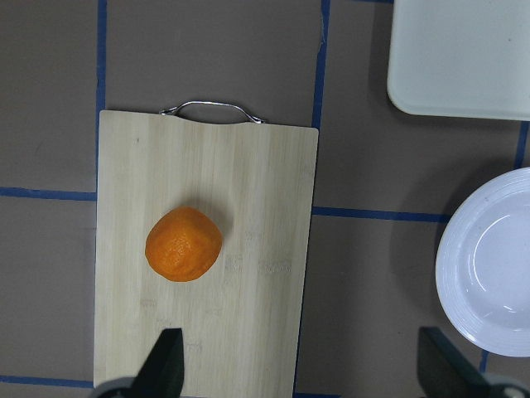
Judging by the image, how wide do you think the orange at (185, 240) is, in cm?
Answer:
~7.3 cm.
how far is it the orange at (185, 240) to the white round plate at (483, 259)
Answer in cm.
Answer:
~34.8 cm.
Depth of the orange at (185, 240) from the viewer, in cm?
Answer:
~37.7 cm.
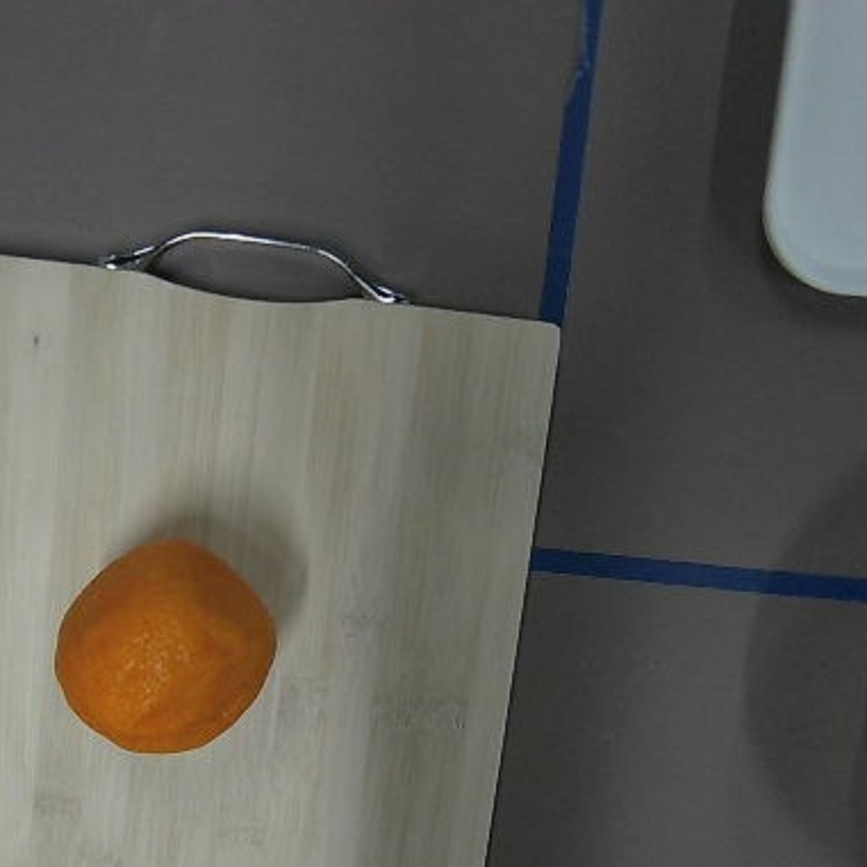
Depth of the orange at (164, 642) from the viewer, in cm?
Answer:
~35.9 cm.
